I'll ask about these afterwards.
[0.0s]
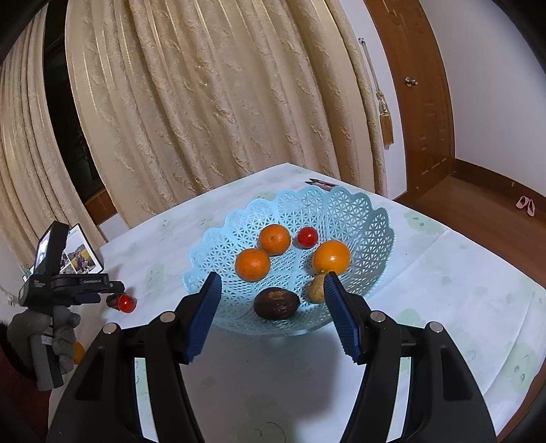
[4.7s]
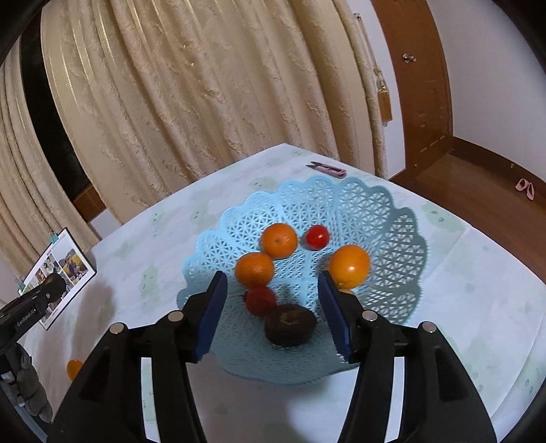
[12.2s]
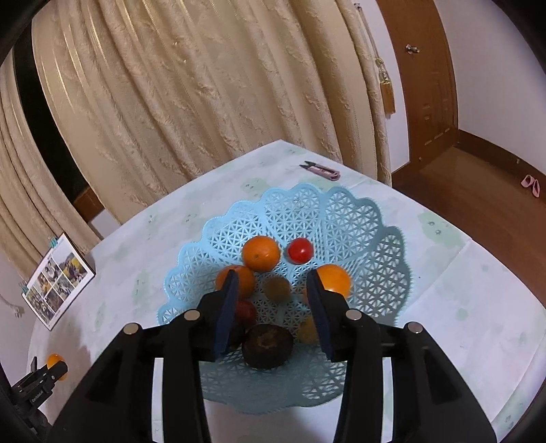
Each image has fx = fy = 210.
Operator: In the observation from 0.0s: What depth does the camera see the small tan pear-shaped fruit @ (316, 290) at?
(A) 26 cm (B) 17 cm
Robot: (B)
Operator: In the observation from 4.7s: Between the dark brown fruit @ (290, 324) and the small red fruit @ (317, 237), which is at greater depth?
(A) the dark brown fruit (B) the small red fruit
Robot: (B)
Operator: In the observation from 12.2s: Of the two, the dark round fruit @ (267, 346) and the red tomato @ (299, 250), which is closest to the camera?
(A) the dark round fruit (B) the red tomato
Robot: (A)
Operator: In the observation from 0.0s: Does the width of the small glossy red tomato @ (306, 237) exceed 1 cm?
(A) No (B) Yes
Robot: (B)
